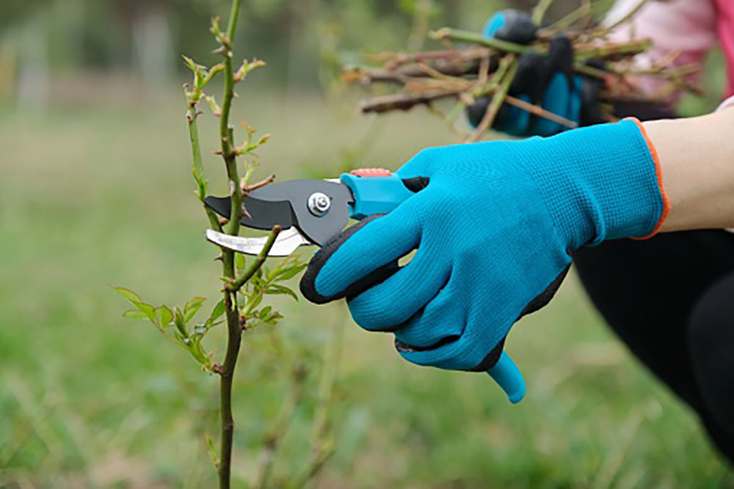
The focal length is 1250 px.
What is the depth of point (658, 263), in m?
0.943
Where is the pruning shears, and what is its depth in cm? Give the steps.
Pixel: (327, 221)
Edge pixels: (208, 197), (523, 382)
Apparent size = √((523 − 208)² + (382 − 197)²) = 365 px
Actual size ≈ 18.5 cm
Distance = focal length × actual size / apparent size = 1250 × 18.5 / 365 = 63.4 cm
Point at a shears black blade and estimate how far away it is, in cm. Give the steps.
Pixel: (293, 208)
Edge pixels: (204, 202), (348, 209)
Apparent size = √((348 − 204)² + (209 − 202)²) = 144 px
Actual size ≈ 7.3 cm
Distance = focal length × actual size / apparent size = 1250 × 7.3 / 144 = 63.4 cm
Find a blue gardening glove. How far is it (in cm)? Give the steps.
Pixel: (486, 237)
Edge pixels: (315, 302), (650, 155)
Apparent size = √((650 − 315)² + (302 − 155)²) = 366 px
Actual size ≈ 18.6 cm
Distance = focal length × actual size / apparent size = 1250 × 18.6 / 366 = 63.5 cm
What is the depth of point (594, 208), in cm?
65.2
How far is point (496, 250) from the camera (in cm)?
63.2
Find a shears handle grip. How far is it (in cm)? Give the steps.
Pixel: (385, 201)
Edge pixels: (359, 170), (522, 397)
Apparent size = √((522 − 359)² + (397 − 170)²) = 279 px
Actual size ≈ 14.4 cm
Distance = focal length × actual size / apparent size = 1250 × 14.4 / 279 = 64.5 cm
